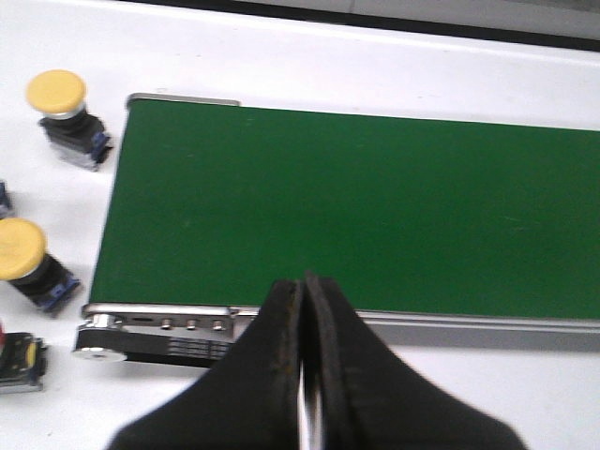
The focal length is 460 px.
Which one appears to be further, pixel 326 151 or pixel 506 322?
pixel 326 151

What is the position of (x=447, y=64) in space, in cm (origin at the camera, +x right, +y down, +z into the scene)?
(15.3, -14.6, 48.1)

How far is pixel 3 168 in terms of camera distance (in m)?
0.36

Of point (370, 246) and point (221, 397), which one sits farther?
point (370, 246)

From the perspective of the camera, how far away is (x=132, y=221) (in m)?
0.28

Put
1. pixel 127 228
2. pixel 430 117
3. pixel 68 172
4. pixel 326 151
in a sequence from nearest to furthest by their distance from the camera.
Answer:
1. pixel 127 228
2. pixel 326 151
3. pixel 68 172
4. pixel 430 117

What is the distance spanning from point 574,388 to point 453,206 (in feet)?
0.52

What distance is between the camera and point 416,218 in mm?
304

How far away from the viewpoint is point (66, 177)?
0.37 m

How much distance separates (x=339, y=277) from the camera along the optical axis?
27.8 cm

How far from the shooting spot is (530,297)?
28.3 centimetres

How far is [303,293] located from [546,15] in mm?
502

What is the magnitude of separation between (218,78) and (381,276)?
10.21 inches

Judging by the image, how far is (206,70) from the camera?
0.44m

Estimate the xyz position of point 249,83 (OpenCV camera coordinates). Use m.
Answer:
(-0.048, -0.114, 0.438)

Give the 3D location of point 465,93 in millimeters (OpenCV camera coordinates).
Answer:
(165, -111, 463)

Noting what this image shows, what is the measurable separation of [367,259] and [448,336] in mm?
105

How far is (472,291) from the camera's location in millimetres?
282

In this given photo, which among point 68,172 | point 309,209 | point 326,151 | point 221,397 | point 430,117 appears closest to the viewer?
point 221,397

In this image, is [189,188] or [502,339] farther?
[502,339]

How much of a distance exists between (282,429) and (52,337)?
0.30m

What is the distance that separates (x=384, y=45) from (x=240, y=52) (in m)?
0.15

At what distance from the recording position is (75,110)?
0.32 meters
